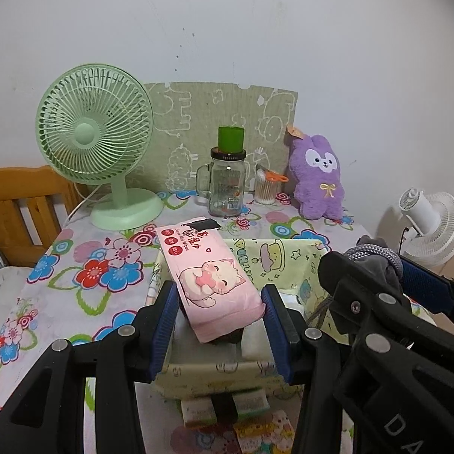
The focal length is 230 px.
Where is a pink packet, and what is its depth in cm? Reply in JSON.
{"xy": [220, 300], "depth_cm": 11.0}
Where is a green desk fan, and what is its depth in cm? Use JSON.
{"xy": [95, 113], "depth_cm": 28.4}
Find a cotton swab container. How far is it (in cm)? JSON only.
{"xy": [268, 181], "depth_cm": 52.9}
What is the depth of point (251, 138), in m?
0.554
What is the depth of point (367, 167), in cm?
61.4
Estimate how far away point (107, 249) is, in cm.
39.2
